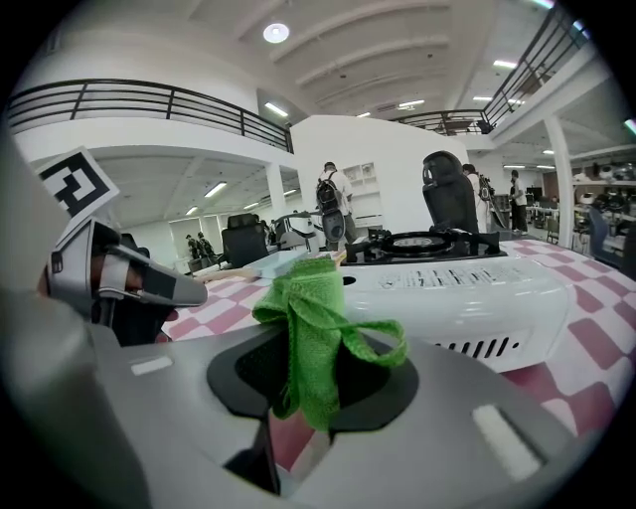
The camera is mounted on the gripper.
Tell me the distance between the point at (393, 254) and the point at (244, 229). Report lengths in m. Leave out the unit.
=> 1.757
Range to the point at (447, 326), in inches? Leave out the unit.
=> 2.8
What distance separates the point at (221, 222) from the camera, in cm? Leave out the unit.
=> 486.0
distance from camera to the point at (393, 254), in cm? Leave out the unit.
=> 20.6
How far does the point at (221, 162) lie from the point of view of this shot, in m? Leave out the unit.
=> 2.588
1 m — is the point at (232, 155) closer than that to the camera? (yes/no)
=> no
